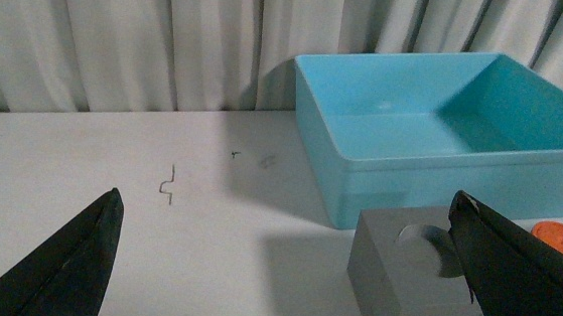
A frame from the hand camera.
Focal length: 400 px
1. Determine the displacement, expressed in the gripper frame, that brings the fingertips to the round-recess cube at pixel 413,282.
Right 11.2cm, down 17.5cm, forward 10.5cm.
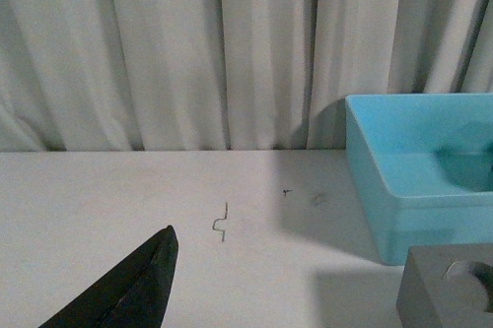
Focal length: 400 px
2. Determine the displacement, expressed in the gripper frame, that brings the fingertips to the round-recess cube at pixel 452,307.
Right 10.8cm, down 17.5cm, forward 11.3cm.
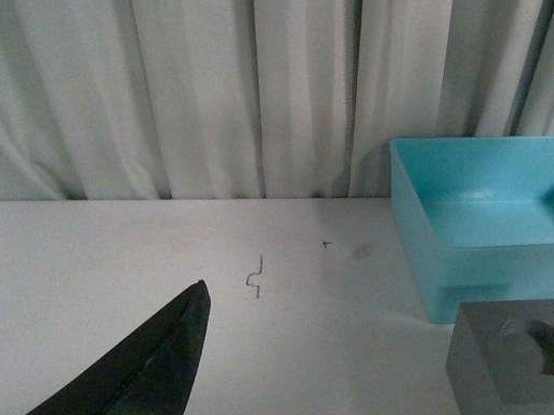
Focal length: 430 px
3. Determine the displacement, expressed in the gripper frame, that brings the fingertips to the round-recess cube at pixel 518,373.
Right 11.4cm, down 17.5cm, forward 11.0cm.
